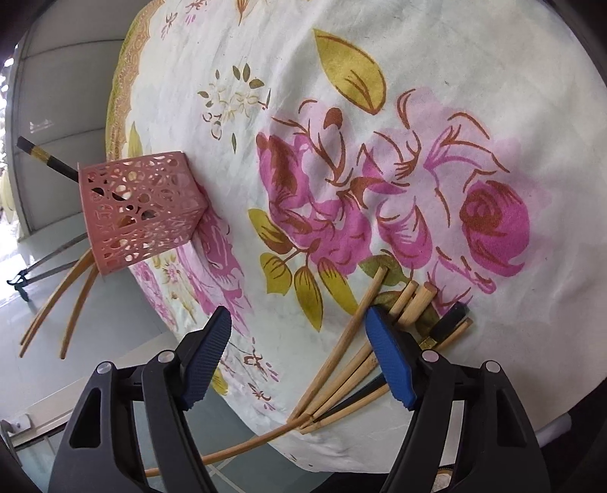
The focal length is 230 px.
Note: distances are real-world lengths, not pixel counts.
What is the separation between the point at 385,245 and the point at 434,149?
0.047 metres

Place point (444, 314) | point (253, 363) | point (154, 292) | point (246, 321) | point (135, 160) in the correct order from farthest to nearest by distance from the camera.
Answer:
point (154, 292) → point (253, 363) → point (246, 321) → point (135, 160) → point (444, 314)

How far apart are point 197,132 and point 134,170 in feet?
0.195

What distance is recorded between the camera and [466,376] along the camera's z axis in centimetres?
6.4

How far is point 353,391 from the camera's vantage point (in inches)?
5.65

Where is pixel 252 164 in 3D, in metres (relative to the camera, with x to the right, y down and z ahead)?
(-0.029, -0.053, 0.133)

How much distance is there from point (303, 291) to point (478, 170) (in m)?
0.115

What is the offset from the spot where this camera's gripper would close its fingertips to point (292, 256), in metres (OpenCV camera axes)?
(-0.005, -0.033, 0.009)

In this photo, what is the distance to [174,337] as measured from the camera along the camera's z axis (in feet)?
1.639

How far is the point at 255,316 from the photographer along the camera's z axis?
0.186 metres

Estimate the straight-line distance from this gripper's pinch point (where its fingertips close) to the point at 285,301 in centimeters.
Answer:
2.9

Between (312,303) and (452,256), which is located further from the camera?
(312,303)

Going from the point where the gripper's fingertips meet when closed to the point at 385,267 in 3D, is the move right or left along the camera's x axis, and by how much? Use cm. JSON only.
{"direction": "right", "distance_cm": 3.9}

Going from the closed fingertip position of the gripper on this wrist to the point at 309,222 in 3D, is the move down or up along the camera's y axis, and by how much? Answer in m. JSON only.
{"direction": "up", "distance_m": 0.052}

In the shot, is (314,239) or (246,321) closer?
(314,239)

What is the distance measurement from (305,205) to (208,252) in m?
0.118

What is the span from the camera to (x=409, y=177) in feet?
0.273

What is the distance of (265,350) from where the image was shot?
0.649 feet

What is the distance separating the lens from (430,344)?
9.7cm

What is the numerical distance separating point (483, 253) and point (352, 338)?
0.287ft

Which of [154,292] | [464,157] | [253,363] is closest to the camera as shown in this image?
[464,157]

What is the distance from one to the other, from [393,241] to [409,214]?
14 mm

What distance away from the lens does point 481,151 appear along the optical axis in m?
0.061

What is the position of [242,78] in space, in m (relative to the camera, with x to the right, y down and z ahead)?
(-0.036, -0.108, 0.114)

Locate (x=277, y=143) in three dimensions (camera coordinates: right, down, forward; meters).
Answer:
(-0.011, -0.058, 0.116)

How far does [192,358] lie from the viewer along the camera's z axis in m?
0.073

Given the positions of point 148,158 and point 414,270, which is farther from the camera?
point 148,158
